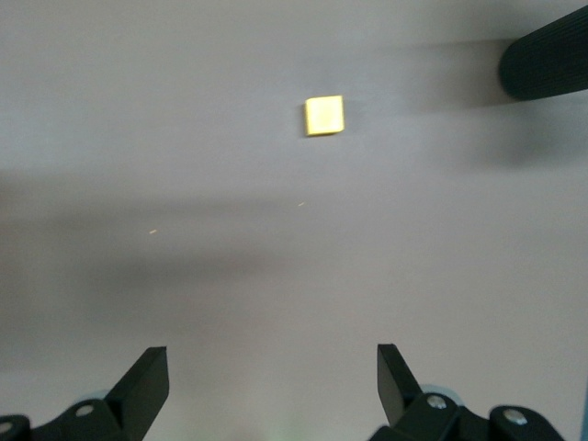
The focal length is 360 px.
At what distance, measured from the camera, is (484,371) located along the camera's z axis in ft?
2.131

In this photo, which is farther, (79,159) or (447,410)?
(79,159)

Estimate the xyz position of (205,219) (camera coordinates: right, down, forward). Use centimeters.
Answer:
(-14.7, -0.5, 57.6)

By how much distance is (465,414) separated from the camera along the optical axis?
0.103 metres

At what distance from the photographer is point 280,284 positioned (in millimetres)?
602

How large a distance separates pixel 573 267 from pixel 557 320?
3.93 inches

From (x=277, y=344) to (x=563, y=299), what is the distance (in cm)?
51.7

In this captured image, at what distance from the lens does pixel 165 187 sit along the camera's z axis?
1.849 ft

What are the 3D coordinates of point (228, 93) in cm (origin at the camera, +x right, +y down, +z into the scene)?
(-10.4, -19.7, 54.1)

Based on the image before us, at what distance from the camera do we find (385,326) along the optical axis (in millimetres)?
625

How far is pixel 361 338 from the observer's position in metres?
0.627

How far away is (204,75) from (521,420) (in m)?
0.556

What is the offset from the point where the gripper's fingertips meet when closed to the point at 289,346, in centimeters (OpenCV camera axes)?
(-0.1, 16.0, 46.1)

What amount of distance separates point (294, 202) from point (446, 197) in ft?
0.821

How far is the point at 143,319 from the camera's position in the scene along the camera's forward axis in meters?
0.604

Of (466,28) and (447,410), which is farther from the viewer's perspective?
(466,28)

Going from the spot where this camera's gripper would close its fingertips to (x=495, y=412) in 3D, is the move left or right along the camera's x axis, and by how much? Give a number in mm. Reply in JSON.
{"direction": "right", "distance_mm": 66}

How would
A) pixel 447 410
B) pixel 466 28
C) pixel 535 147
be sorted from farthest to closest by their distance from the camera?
pixel 535 147
pixel 466 28
pixel 447 410

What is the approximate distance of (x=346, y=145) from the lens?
564mm

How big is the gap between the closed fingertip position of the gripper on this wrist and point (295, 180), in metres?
0.426

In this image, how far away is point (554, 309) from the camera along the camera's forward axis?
631 mm

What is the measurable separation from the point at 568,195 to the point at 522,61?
0.250 m

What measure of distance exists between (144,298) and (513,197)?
640 millimetres

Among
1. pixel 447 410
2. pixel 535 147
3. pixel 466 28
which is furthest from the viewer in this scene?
pixel 535 147

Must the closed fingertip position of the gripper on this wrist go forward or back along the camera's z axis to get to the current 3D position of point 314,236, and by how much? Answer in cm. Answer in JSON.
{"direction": "forward", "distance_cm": 42.5}

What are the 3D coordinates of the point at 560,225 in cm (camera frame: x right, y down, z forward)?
(45.2, 0.6, 60.1)

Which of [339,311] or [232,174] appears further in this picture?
[339,311]
